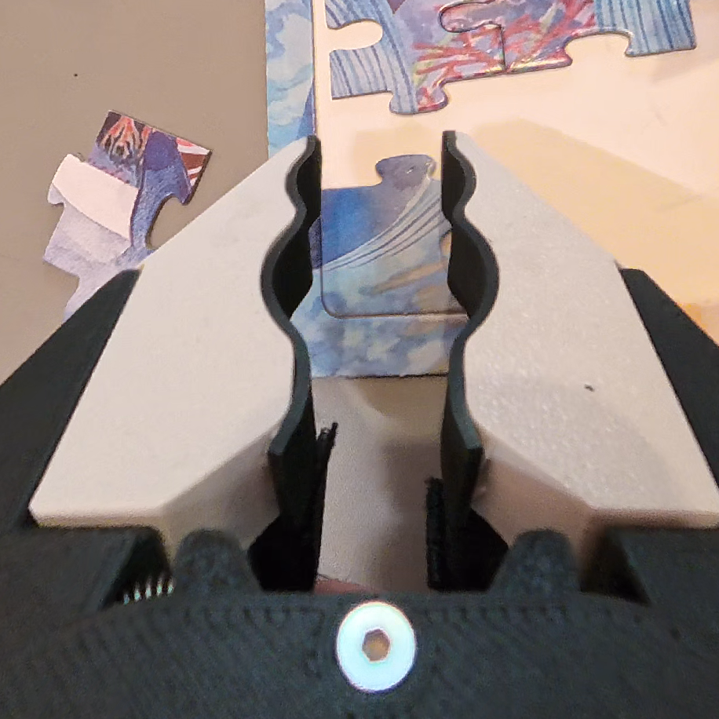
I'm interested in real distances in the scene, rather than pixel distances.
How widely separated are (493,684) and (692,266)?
12.7 cm

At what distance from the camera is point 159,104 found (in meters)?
0.171

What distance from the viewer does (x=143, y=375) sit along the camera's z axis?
0.264 feet

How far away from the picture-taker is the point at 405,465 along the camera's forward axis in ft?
0.551

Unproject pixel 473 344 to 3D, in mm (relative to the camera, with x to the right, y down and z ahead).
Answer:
(15, -3, 82)

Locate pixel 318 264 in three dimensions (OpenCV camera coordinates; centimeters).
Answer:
(-1.1, -2.6, 16.7)

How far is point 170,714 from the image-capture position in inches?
2.11

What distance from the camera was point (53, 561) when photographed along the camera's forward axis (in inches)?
2.58

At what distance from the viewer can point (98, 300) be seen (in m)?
0.090

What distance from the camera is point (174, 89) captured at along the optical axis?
0.170 metres

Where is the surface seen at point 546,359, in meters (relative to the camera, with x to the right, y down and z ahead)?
(0.023, -0.001, 0.080)

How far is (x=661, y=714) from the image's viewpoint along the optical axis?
0.052 meters

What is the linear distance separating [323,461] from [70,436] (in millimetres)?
100

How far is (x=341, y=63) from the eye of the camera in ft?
0.521
